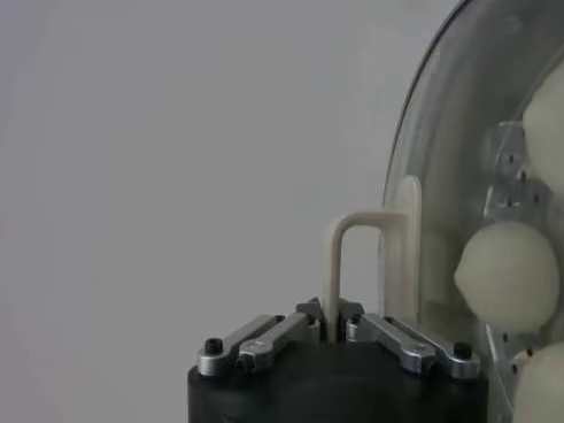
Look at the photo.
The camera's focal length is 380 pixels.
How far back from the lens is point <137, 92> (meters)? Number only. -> 0.484
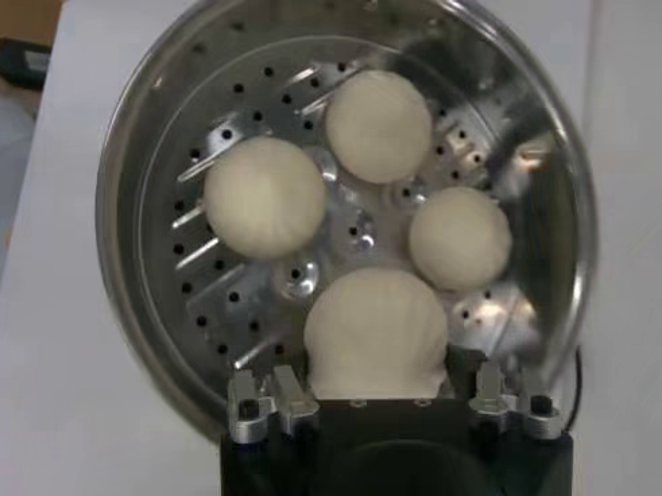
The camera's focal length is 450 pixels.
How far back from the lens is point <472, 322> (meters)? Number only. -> 0.326
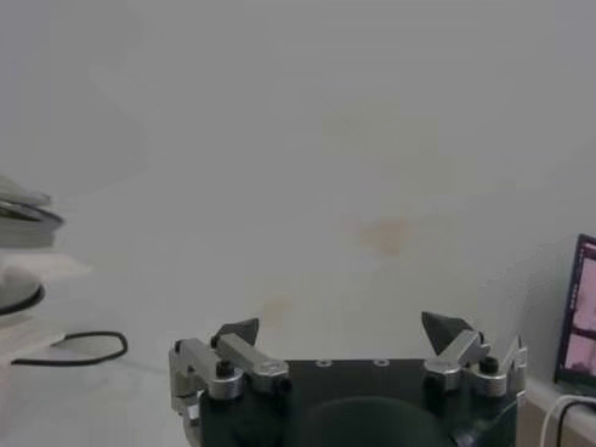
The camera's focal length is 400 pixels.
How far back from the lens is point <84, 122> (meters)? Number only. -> 0.665
